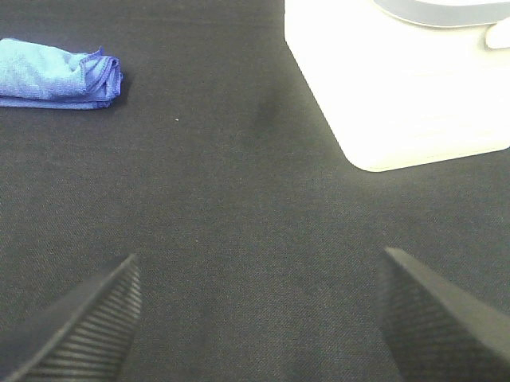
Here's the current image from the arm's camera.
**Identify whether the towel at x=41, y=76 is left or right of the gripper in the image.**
Left.

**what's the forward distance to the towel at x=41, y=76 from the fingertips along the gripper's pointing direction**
~36.4 centimeters.

